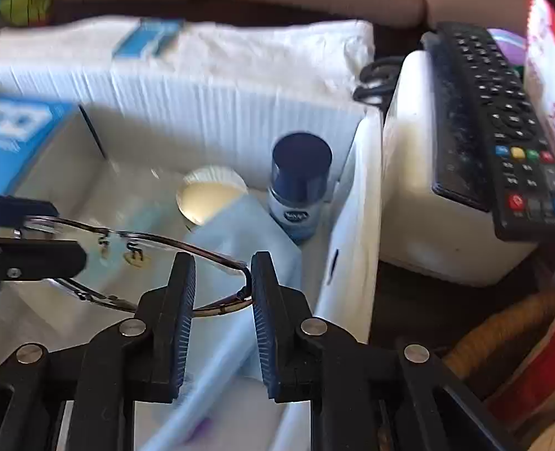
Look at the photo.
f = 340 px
**Question:** The open white shoebox at 222,95: less than 300 millimeters from camera? Return a boolean.
**Answer:** true

**Question:** The navy-capped bottle at 300,178: less than 300 millimeters from camera? Return a boolean.
**Answer:** true

**Question:** The gold-lidded jar at 209,200: less than 500 millimeters from camera? Return a boolean.
**Answer:** true

**Question:** The pale blue cloth at 250,239: less than 100 millimeters from camera? Return a boolean.
**Answer:** false

**Question:** The black remote at 498,128: less than 400 millimeters from camera? Return a boolean.
**Answer:** true

**Question:** Point 56,317: less than 300 millimeters from camera? Return a boolean.
**Answer:** true

**Question:** Distance of point 352,122 from camera < 300 millimeters? Return a boolean.
**Answer:** true

**Question:** Point 365,4: more than 1400 millimeters from the lens or not? Return a boolean.
**Answer:** false

